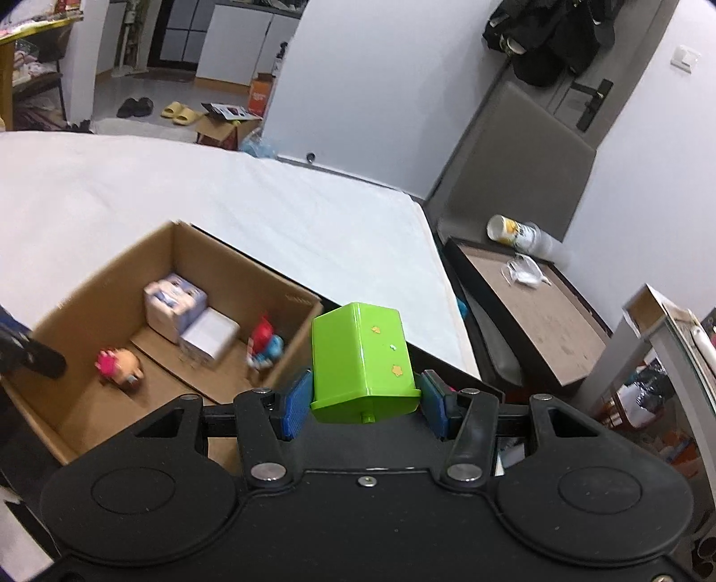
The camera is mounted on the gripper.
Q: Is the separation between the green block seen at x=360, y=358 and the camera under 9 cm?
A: No.
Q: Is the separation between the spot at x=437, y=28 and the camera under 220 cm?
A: Yes.
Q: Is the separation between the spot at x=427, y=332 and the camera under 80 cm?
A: Yes.
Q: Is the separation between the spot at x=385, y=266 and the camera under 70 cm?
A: Yes.
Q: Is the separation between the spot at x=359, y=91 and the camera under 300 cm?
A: Yes.
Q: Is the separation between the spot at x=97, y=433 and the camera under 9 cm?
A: No.
